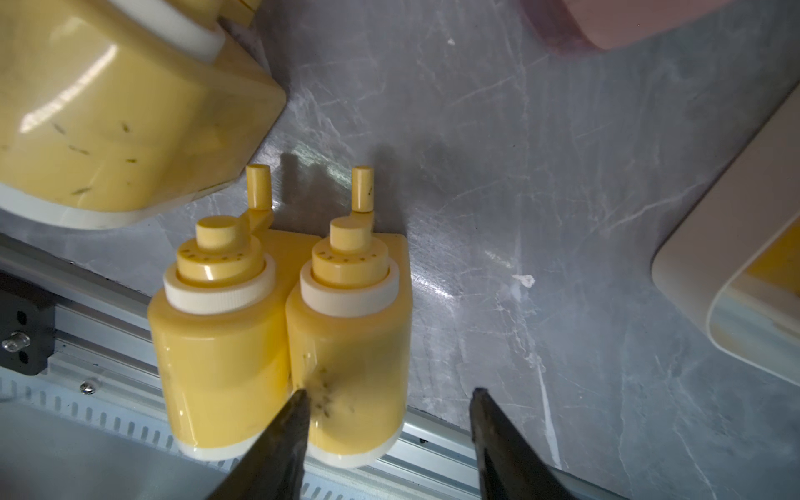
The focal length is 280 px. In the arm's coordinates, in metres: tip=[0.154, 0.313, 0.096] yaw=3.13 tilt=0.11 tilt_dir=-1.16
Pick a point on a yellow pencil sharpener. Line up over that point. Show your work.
Yellow pencil sharpener: at (351, 338)
Going straight down, the gripper lands at: (393, 397)
Offset right in the image ≈ -0.012 m
Offset up in the image ≈ 0.025 m
Image right, in the arm's axes = (cos(yaw), sin(yaw)) = (cos(3.13), sin(3.13)) = (-1.000, 0.012)
Image up, in the arm's axes = (-sin(yaw), cos(yaw)) = (-0.012, -1.000)
Move = offset right × image right + offset up × image up = -0.012 × (-1.000, 0.012) + 0.025 × (-0.012, -1.000) = (0.012, -0.025) m
New position = tip + move = (0.154, 0.313) + (0.012, -0.025) = (0.166, 0.288) m
Length of the move = √(0.012² + (-0.025)²) = 0.028 m
Lined up before moving (within 0.02 m)? 0.028 ≥ 0.02, so no
